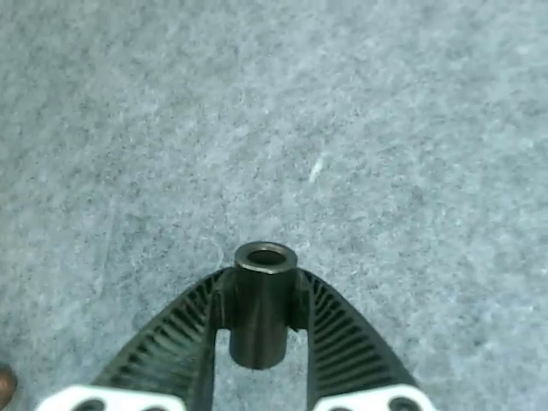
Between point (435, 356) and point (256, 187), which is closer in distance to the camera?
point (435, 356)

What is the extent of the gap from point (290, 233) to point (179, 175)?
60 millimetres

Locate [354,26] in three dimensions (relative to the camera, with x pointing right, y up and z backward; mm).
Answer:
(30, 77, -165)

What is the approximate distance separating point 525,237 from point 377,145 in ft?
0.203

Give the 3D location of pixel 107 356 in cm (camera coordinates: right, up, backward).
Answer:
(-7.9, -6.8, -17.4)

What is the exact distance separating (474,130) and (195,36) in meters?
0.132

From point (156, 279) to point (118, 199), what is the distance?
0.143 ft

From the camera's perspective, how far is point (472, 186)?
142 millimetres

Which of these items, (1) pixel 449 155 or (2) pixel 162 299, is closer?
(1) pixel 449 155

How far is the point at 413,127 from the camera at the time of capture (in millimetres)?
151

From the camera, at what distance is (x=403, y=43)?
158 mm

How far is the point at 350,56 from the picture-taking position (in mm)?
163

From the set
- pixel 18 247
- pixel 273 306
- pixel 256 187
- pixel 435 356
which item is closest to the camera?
pixel 273 306

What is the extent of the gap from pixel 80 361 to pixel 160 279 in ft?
0.180

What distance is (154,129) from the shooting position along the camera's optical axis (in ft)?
0.607

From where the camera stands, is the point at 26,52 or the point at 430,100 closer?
the point at 430,100

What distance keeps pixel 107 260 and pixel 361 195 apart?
0.396 feet

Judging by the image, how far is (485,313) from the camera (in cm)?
13.5

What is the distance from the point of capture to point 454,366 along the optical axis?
13.5 cm

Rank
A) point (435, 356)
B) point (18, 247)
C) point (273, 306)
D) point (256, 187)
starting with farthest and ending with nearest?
point (18, 247) → point (256, 187) → point (435, 356) → point (273, 306)

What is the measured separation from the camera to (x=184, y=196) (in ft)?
0.574

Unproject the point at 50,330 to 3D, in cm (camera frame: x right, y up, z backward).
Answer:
(-11.1, -5.9, -18.5)

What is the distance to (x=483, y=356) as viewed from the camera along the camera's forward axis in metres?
0.133
